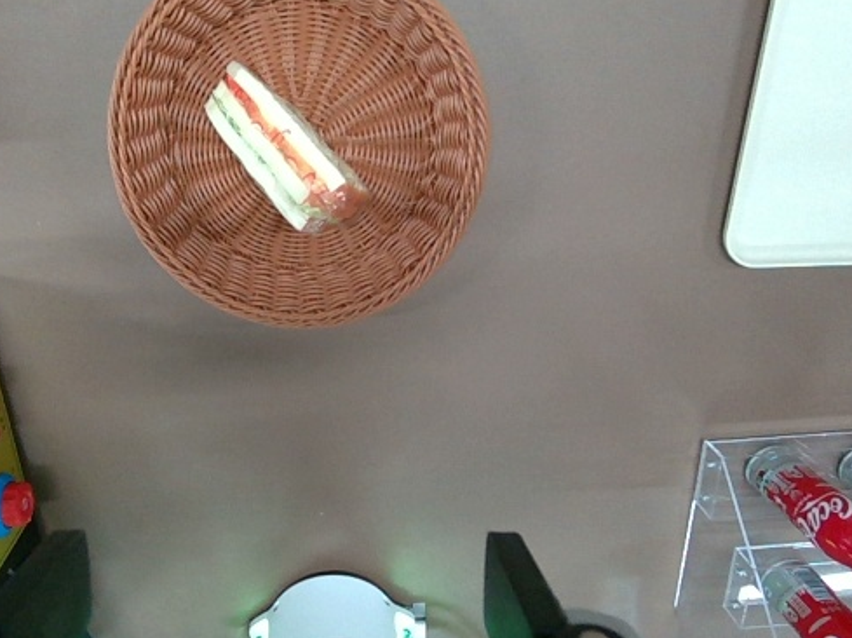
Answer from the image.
> Homework: given the wrist camera view, must the robot's hand move up or down to point directly at the sandwich near (286, 152)?
up
> Horizontal alignment with the sandwich near (286, 152) requires moving which way, left or right?
left
> Tell me how much farther the gripper must advance to line up with the sandwich near (286, 152). Report lengths in cm. Just the number.
33.7
